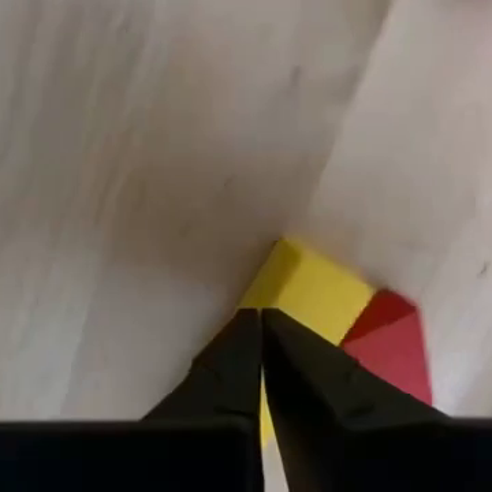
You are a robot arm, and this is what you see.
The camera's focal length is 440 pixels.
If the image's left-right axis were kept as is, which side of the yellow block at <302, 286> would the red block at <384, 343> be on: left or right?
right
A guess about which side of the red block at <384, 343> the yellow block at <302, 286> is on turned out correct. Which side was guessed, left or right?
left
